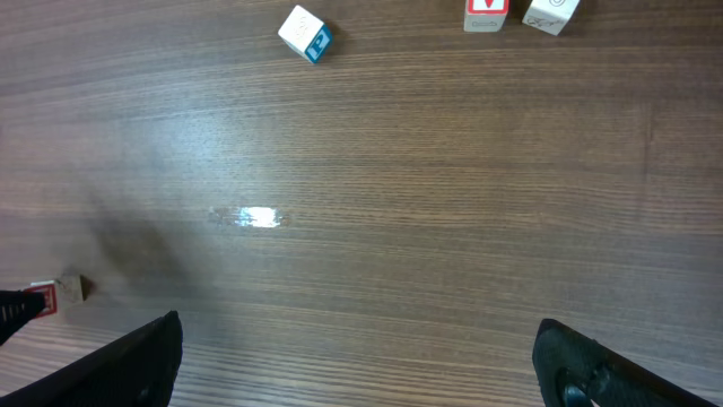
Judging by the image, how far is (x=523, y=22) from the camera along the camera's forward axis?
0.301 m

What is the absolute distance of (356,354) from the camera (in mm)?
332

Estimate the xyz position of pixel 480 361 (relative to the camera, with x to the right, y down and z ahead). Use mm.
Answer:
(105, 135, 311)

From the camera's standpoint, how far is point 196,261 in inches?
14.32

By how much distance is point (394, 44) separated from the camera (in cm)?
32.5

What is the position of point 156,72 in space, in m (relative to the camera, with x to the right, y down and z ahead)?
(-0.206, -0.133, 0.373)

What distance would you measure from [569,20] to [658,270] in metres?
0.212

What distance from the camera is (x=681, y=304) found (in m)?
0.282

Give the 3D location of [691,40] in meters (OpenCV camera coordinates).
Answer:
(0.257, -0.125, 0.280)

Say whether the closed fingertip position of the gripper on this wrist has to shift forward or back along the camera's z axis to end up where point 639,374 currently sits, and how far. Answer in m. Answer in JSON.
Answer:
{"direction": "back", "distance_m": 0.030}

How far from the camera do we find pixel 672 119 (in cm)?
28.3

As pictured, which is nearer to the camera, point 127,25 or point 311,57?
point 311,57

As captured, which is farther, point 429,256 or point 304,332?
point 304,332

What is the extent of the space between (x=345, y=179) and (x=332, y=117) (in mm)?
58

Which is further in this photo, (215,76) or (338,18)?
(215,76)

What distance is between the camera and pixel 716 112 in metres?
0.277

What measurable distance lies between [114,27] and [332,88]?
251 mm

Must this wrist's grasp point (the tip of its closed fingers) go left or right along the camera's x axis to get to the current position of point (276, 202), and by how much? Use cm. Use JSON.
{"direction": "left", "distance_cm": 7.7}

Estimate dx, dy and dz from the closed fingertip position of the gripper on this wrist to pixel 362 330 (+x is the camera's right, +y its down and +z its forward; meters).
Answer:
(0.004, 0.081, 0.236)

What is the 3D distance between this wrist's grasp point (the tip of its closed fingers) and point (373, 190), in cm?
23.9

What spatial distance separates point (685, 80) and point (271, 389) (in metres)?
0.438

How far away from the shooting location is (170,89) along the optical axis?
0.370 metres

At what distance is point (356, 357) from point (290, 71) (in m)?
0.271

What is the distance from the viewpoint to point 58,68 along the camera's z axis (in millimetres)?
397

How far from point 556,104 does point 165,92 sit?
1.205 ft
